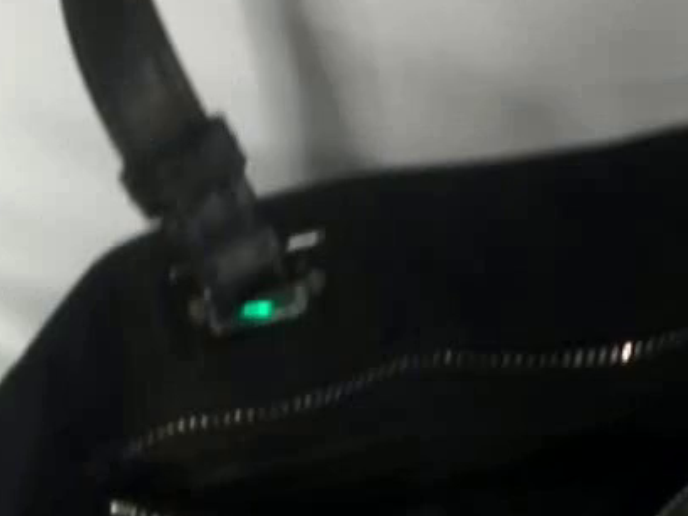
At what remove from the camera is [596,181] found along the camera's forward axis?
0.655 ft

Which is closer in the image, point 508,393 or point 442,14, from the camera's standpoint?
point 508,393

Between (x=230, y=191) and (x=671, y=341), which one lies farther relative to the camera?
(x=671, y=341)

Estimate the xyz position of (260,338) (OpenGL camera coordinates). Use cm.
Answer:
(-1.4, -1.4, -20.9)

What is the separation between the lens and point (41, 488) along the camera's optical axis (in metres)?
0.190

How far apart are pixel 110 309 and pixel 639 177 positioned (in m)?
0.086

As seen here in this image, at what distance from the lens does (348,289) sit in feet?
0.679

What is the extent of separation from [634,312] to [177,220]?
3.30 inches

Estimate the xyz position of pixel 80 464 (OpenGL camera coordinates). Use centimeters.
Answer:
(-4.4, -3.4, -20.3)

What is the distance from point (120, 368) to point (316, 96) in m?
0.108

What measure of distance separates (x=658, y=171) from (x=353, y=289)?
0.053 m

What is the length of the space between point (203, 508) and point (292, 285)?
5.1 centimetres

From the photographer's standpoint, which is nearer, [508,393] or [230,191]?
[230,191]

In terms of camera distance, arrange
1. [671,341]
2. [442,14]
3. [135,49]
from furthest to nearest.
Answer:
[442,14]
[671,341]
[135,49]

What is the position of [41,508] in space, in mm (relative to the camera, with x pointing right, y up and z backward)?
(-48, -40, -192)

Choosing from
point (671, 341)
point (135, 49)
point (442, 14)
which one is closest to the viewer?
point (135, 49)

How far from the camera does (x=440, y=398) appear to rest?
0.745 feet

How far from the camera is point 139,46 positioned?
185 mm

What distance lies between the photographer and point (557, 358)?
222mm

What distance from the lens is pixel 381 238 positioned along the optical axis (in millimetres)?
202

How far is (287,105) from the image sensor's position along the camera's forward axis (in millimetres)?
292

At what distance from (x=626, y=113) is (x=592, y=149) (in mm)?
89

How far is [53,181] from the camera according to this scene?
11.92 inches
